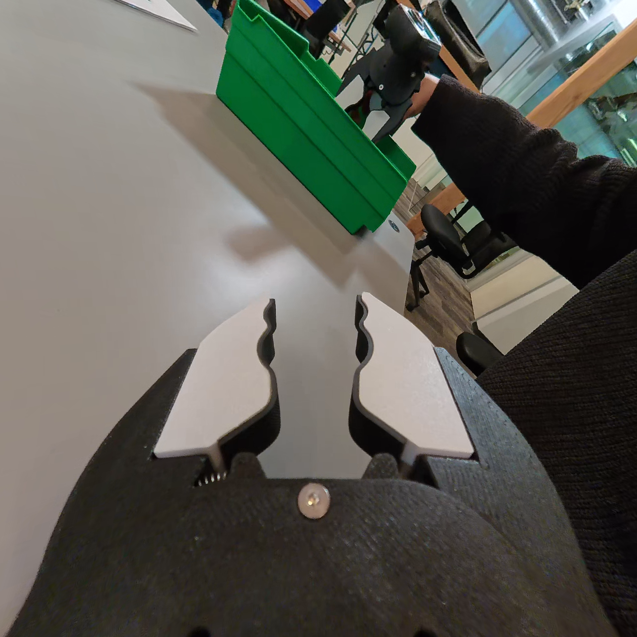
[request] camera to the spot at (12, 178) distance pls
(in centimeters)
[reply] Around 14.7 cm.
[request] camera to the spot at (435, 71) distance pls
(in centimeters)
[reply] Around 127.3 cm.
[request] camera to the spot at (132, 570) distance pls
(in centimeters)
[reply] Around 4.2 cm.
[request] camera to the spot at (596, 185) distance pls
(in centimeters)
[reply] Around 34.8 cm.
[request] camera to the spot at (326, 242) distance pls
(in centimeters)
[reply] Around 34.0 cm.
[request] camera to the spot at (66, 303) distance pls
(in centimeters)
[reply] Around 13.2 cm.
